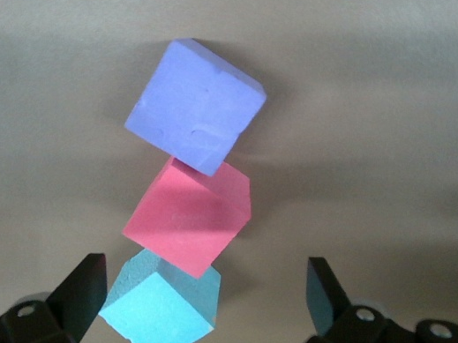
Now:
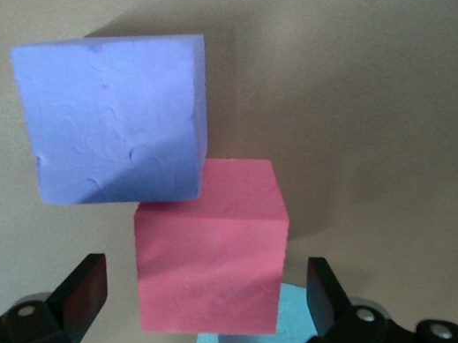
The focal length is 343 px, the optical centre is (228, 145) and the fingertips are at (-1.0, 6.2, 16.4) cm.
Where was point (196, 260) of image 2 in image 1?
[186, 208]
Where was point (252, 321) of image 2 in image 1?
[190, 263]
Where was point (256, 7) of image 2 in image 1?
[298, 89]
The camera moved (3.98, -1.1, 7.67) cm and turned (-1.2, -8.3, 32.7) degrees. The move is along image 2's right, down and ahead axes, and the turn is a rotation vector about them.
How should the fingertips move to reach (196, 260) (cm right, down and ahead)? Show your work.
Match in image 1: (186, 208)
Lens distortion: small
Without the rotation = (186, 208) rotated by (1.2, 8.3, -32.7) degrees = (272, 200)
Shift in x = 272 - 196 = 76 px
Pixels from centre = 272 - 228 = 44 px
Depth = (focal length * move right - pixels from centre * move ahead) / shift = (343 * 3.98 - 44 * 7.67) / 76 = (1365.14 - 337.48) / 76 = 1027.66 / 76 = 13.5 cm
Right of the camera = (x - centre x) * depth / focal length = (196 - 228) * 13.5 / 343 = -1.3 cm
Down from the camera = (y - centre y) * depth / focal length = (260 - 145) * 13.5 / 343 = 4.5 cm
From the fingertips = (right, down, depth) - fingertips = (-1.3, 4.5, 13.5) - (-1.0, 6.2, 16.4) = (-0.3, -1.7, -2.9) cm
Is that point where the fingertips would close? no
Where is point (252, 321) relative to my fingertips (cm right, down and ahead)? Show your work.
Match in image 1: (190, 263)
Lens distortion: small
Without the rotation = (190, 263) rotated by (1.2, 8.3, -32.7) degrees = (305, 244)
Shift in y = 244 - 321 = -77 px
Pixels from centre = 244 - 145 = 99 px
Depth = (focal length * move down - pixels from centre * move ahead) / shift = (343 * (-1.1) - 99 * 7.67) / (-77) = (-377.3 - 759.33) / (-77) = -1136.63 / (-77) = 14.8 cm
Right of the camera = (x - centre x) * depth / focal length = (252 - 228) * 14.8 / 343 = 1.0 cm
Down from the camera = (y - centre y) * depth / focal length = (321 - 145) * 14.8 / 343 = 7.6 cm
From the fingertips = (right, down, depth) - fingertips = (1.0, 7.6, 14.8) - (-1.0, 6.2, 16.4) = (2.0, 1.4, -1.6) cm
Is that point where the fingertips would close? maybe
